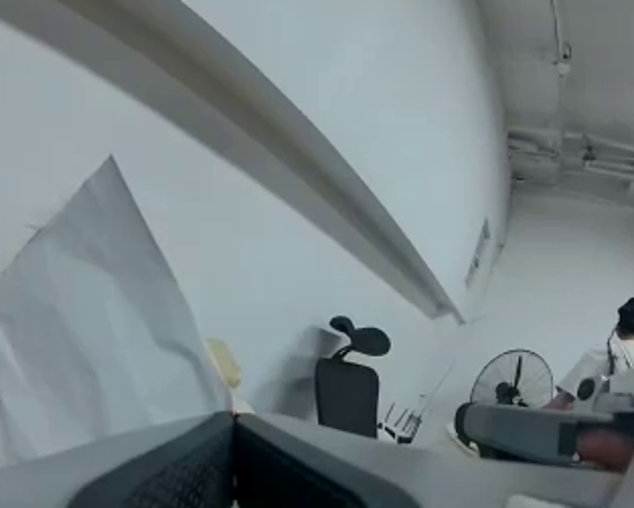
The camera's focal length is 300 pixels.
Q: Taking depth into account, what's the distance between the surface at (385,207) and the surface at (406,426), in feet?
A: 7.2 ft
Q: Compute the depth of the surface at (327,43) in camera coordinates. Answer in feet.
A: 2.4 ft
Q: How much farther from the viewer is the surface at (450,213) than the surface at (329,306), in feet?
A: 1.6 ft
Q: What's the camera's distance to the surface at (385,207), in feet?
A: 3.8 ft
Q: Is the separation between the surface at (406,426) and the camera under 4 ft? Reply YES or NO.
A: NO
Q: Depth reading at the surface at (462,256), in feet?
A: 7.6 ft
